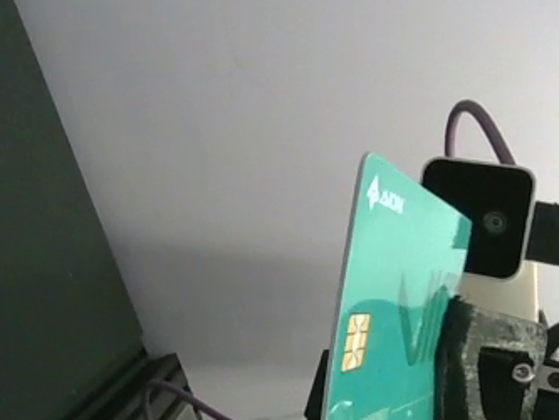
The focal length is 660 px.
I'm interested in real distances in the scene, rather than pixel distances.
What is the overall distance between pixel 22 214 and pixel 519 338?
496 millimetres

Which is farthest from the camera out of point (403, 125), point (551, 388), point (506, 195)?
point (403, 125)

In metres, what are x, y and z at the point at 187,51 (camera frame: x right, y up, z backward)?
(-0.104, 0.179, -0.781)

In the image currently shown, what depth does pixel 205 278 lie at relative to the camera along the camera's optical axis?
2.614 ft

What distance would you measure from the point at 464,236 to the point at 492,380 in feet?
0.198

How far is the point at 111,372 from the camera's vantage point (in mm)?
634

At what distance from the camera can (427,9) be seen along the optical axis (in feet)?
2.442

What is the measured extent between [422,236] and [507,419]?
9.5 cm

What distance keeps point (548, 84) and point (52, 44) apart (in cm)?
56.4

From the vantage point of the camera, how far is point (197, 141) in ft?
2.579

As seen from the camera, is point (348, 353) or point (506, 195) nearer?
point (348, 353)

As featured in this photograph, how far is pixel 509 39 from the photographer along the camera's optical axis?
0.734m

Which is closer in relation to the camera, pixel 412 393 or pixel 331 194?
pixel 412 393

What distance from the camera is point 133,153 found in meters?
0.794

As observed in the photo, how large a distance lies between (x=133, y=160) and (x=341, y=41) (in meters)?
0.277

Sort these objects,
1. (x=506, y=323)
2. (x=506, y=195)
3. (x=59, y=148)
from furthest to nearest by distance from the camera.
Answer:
(x=59, y=148) > (x=506, y=195) > (x=506, y=323)

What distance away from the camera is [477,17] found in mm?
737

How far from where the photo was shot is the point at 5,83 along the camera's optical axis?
0.635 meters

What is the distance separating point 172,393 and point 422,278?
0.644 m

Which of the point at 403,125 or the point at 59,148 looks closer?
the point at 59,148

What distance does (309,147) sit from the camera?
0.772 m

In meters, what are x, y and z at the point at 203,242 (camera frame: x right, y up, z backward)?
(-0.089, -0.040, -0.794)

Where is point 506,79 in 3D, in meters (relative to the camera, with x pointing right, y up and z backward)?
(0.253, 0.144, -0.738)
